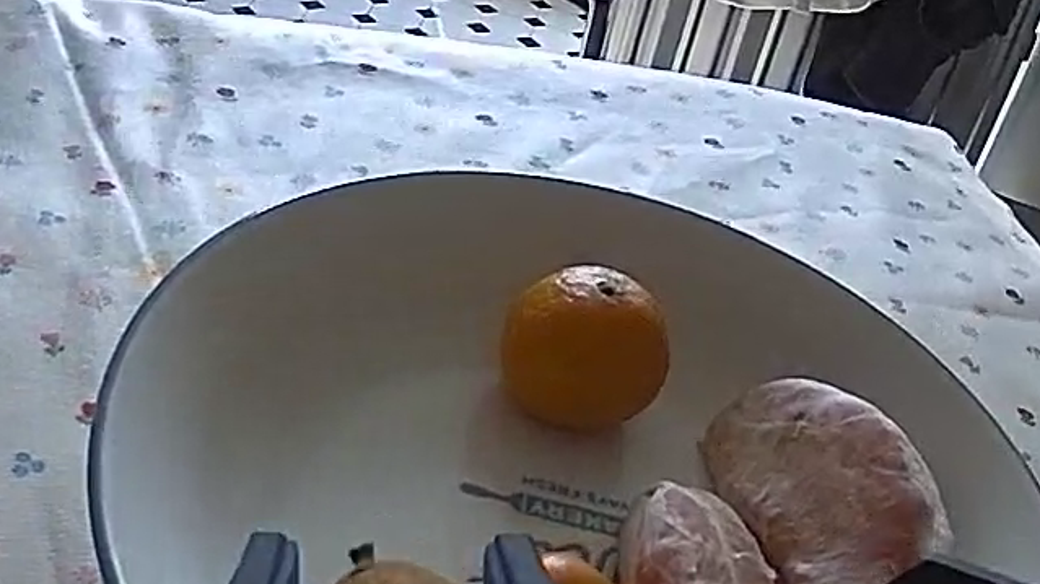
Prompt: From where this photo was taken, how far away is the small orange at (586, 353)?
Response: Approximately 10.6 inches.

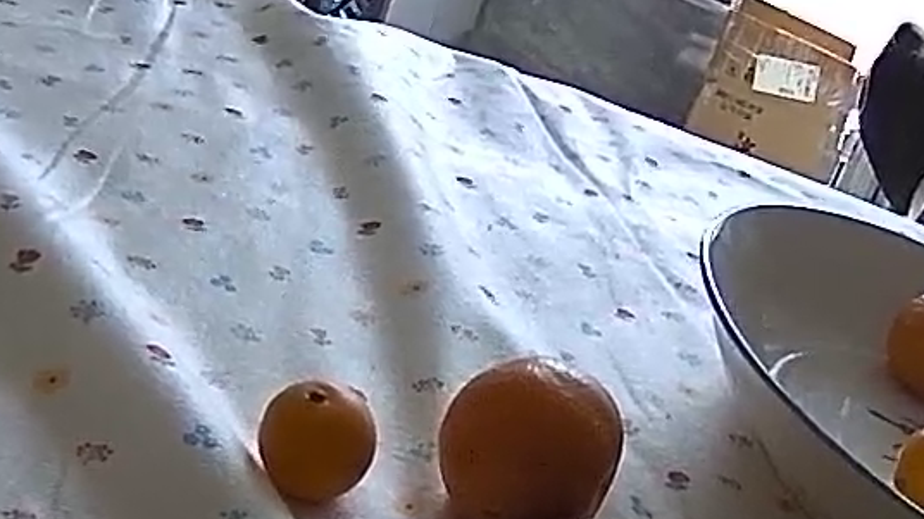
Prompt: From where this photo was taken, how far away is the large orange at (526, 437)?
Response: Approximately 10.3 inches.

